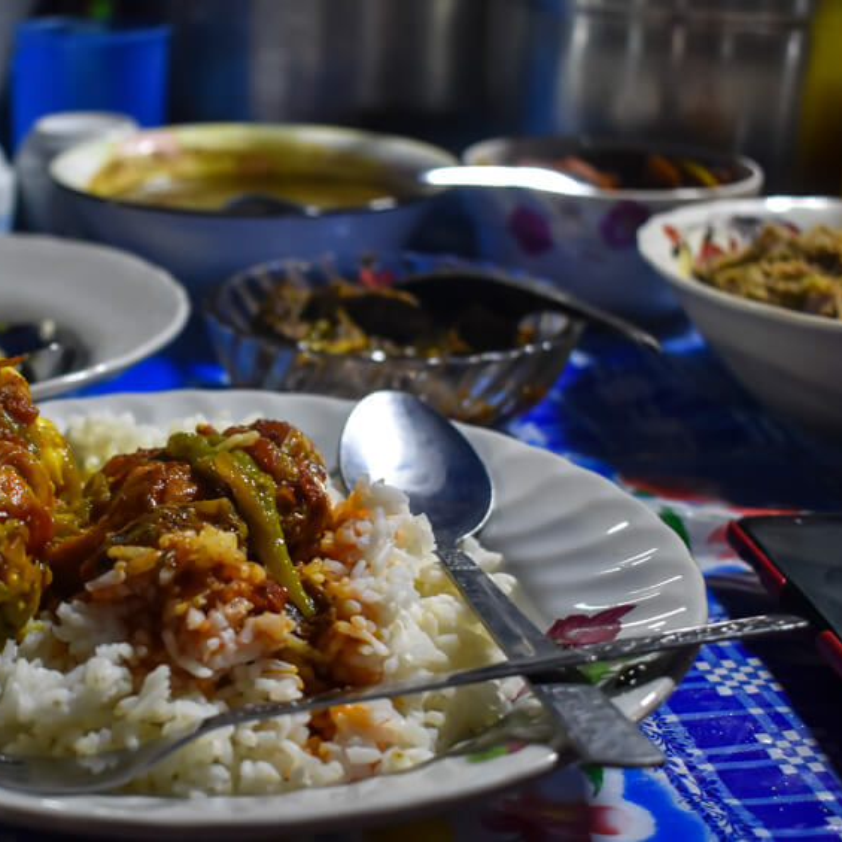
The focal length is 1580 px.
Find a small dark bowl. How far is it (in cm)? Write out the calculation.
Position in the image: (365, 374)
Endpoints: (204, 315), (562, 368)
Size in the image = sqrt((562 - 204)^2 + (368 - 315)^2) = 362 px
True size: about 11.6 cm
Distance from the camera = focal length * true size / size in the image = 1580 * 11.6 / 362 = 50.6 cm
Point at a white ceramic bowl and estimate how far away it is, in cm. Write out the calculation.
Position in the image: (231, 234)
Endpoints: (55, 201), (437, 192)
Size in the image = sqrt((437 - 55)^2 + (201 - 192)^2) = 382 px
True size: about 15.2 cm
Distance from the camera = focal length * true size / size in the image = 1580 * 15.2 / 382 = 62.9 cm
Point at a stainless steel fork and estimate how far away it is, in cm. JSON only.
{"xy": [149, 756], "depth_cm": 32.9}
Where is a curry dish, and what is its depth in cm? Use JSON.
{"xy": [61, 531], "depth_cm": 38.4}
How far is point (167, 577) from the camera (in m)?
0.353
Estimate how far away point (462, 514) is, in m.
0.415
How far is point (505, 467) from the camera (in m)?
0.433
